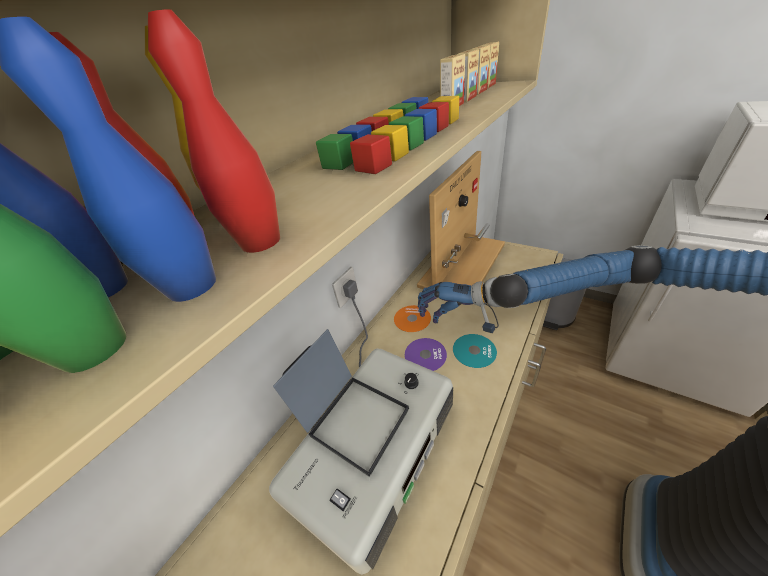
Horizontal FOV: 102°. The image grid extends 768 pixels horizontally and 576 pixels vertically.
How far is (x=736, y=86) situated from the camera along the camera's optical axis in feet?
4.073

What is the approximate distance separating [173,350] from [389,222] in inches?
30.97

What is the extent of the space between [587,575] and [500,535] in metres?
0.293

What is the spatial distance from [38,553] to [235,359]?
33.8 cm

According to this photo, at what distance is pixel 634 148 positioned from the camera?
1.521m

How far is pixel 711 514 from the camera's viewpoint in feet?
2.657

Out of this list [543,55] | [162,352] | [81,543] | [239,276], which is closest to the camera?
[162,352]

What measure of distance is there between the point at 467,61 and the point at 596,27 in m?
1.133

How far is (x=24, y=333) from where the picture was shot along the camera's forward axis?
190 mm

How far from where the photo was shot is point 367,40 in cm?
65.4

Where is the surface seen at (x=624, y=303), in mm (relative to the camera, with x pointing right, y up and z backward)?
(1293, -83, -1668)

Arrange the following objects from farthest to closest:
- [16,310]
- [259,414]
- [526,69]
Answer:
1. [526,69]
2. [259,414]
3. [16,310]

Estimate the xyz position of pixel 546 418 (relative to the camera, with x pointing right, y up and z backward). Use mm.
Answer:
(802, -644, -1531)

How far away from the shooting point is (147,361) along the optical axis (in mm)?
228

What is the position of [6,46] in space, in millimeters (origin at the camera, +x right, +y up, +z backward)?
(-207, 132, -170)

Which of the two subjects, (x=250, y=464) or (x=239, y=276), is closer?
(x=239, y=276)

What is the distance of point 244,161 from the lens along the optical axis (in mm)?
277

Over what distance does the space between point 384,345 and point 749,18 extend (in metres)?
1.777

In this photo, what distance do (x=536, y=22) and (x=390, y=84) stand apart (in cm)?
44.6

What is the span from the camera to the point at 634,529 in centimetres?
107.7

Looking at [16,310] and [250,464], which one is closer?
[16,310]

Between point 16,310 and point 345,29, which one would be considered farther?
point 345,29

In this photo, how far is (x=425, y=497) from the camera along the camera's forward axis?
620mm
